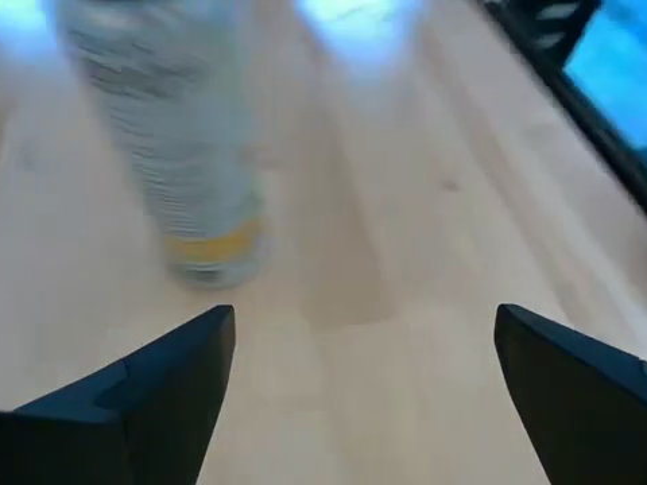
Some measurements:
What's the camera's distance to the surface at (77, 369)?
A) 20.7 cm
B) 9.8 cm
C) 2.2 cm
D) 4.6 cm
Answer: A
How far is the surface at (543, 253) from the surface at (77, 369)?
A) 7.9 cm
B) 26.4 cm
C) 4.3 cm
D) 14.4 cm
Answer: B
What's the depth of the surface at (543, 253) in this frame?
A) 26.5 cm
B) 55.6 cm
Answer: A
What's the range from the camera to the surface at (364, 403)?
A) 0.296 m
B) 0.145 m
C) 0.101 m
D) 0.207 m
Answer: D
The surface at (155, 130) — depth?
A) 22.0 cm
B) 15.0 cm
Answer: B
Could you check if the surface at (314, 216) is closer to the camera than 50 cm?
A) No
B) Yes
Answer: B
